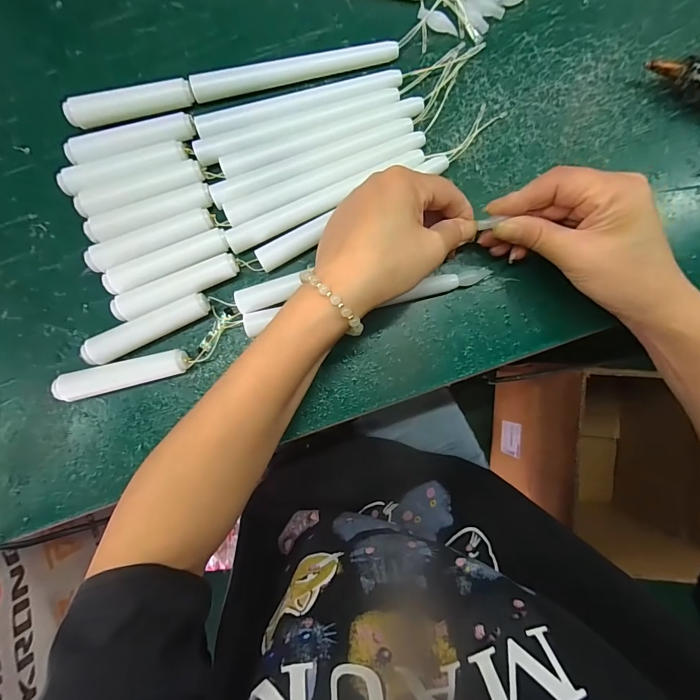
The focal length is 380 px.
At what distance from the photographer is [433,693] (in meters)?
0.196

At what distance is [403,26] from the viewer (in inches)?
10.89

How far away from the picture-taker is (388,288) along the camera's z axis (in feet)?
0.669

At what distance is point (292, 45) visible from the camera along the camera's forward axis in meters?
0.282

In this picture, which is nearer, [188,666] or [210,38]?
[188,666]

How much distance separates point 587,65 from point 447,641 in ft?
1.312

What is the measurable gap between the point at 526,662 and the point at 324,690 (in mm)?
106

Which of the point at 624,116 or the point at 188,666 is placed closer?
the point at 188,666

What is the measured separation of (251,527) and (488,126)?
0.456 meters

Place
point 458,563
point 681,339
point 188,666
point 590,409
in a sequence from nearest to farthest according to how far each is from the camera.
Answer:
point 188,666
point 681,339
point 458,563
point 590,409

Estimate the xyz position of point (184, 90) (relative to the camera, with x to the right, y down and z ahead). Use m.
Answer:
(-0.116, -0.183, 0.267)

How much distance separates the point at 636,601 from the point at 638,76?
0.357 metres

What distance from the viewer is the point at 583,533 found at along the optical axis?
624 mm

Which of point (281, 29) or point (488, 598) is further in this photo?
point (281, 29)

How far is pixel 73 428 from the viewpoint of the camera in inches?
10.89

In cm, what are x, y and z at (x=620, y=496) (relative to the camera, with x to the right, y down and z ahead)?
(42.4, 23.0, 59.5)

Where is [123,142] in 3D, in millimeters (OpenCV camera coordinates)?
(-157, -144, 262)

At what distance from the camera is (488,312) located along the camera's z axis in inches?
10.72

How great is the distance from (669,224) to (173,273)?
358 millimetres

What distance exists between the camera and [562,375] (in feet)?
2.300

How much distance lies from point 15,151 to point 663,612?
1.716 feet

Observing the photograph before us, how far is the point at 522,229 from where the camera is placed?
0.236m

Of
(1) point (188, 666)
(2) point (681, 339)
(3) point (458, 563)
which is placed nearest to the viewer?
(1) point (188, 666)
